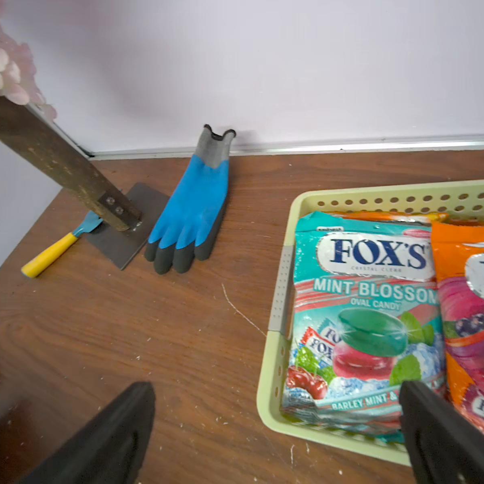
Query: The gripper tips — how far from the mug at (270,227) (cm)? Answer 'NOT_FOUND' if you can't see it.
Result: NOT_FOUND
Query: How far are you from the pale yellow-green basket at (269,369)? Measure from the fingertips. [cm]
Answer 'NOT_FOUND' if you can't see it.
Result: 13.4 centimeters.
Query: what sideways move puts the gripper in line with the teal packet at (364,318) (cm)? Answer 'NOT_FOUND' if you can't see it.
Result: Right 7.8 centimeters.
